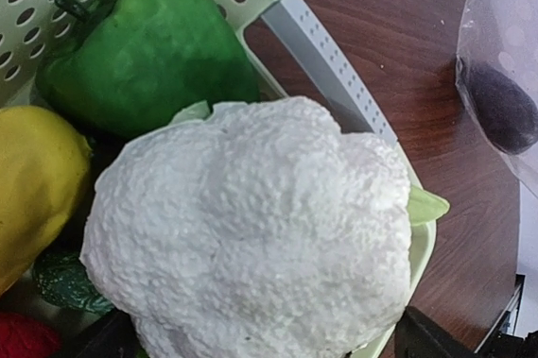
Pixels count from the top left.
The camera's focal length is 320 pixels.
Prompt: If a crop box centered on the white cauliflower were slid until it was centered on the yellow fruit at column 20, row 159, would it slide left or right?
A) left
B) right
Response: A

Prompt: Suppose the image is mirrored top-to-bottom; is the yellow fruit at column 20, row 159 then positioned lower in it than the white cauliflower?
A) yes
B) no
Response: A

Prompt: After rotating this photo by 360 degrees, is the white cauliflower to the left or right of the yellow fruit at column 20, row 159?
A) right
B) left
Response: A

